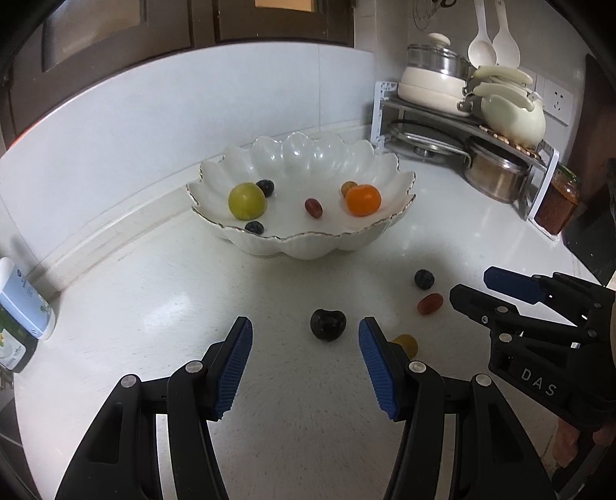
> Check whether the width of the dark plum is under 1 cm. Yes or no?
No.
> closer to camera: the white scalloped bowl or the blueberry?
The white scalloped bowl.
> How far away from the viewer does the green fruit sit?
27.8 cm.
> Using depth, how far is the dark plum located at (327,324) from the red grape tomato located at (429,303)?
10.3 cm.
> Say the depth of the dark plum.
18.4 cm.
